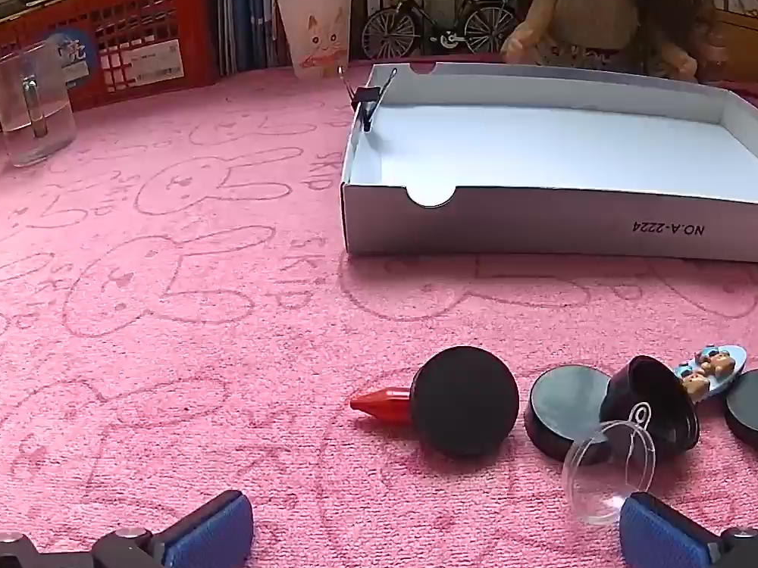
At what distance from the camera does the black round cap appear?
Options: 1 inch | 7 inches | 2 inches | 3 inches
7 inches
Farther one, the red basket or the white box?
Options: the red basket | the white box
the red basket
The red basket seen at (88, 45) and the paper cup seen at (311, 0): distance?
Options: 31 inches | 11 inches | 53 inches | 18 inches
11 inches
